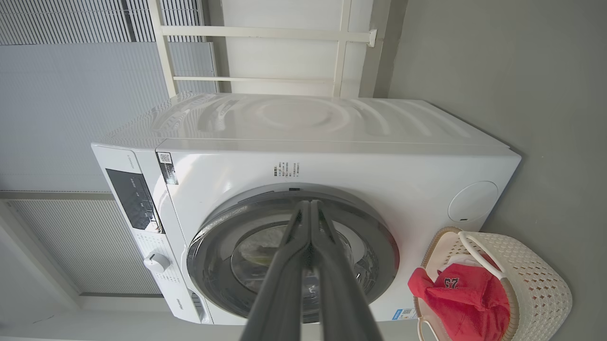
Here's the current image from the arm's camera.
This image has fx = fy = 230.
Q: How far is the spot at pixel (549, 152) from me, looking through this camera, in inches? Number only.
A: 14.2
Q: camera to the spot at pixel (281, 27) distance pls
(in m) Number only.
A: 1.027
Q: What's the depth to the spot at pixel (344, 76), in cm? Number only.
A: 113.0
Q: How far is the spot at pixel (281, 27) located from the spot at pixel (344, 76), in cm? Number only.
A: 36.3
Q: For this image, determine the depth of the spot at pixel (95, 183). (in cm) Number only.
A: 132.1
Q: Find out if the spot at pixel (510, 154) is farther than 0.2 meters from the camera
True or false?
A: True
